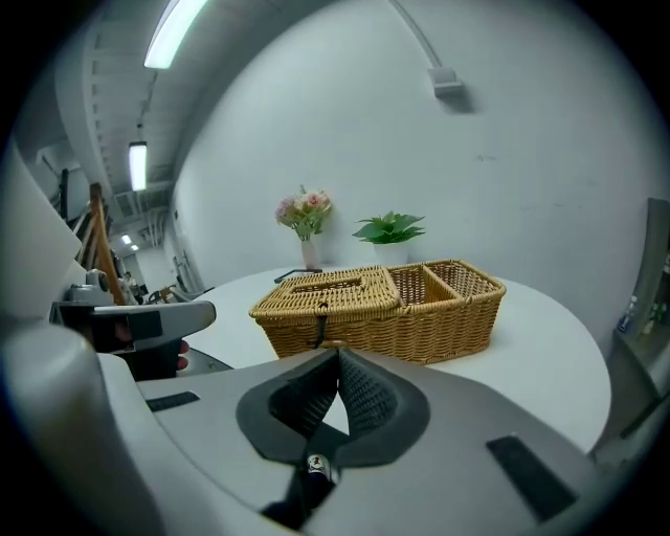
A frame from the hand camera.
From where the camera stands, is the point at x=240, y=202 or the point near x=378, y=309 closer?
the point near x=378, y=309
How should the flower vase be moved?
Grip the vase gently around its body and keep it upright, without squeezing the blooms.
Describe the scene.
A wicker basket with one lid closed and the other side open sits on a round white table, with a green potted plant and a vase of pink flowers behind it. A gripper with dark textured fingers is in the foreground. The table stands beside a plain pale wall, and ceiling lights run along the room to the left.
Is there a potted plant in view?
Yes, a green leafy one.
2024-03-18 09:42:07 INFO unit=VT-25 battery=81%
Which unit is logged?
The logged unit is VT-25.
